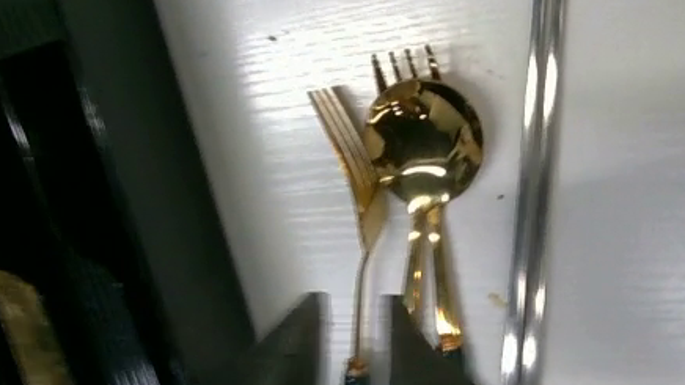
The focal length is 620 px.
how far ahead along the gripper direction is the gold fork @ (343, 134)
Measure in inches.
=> 3.4
